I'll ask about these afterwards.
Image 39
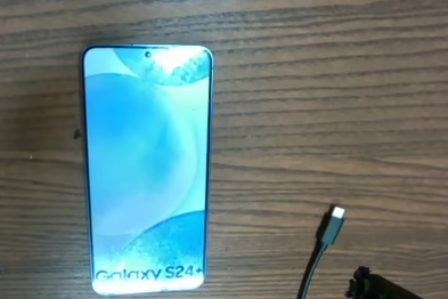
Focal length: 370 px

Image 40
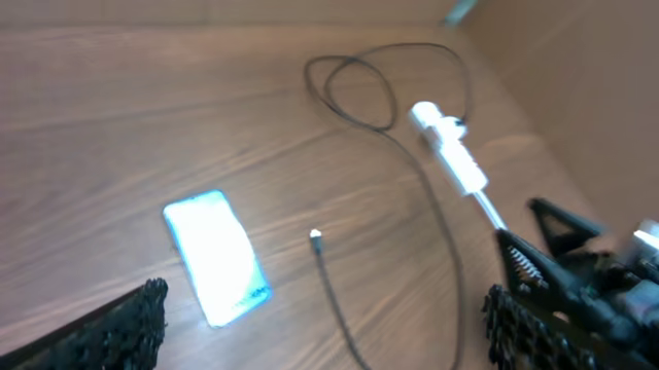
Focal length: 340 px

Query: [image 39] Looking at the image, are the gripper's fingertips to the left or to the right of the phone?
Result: right
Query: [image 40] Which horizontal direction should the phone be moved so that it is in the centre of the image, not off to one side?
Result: right
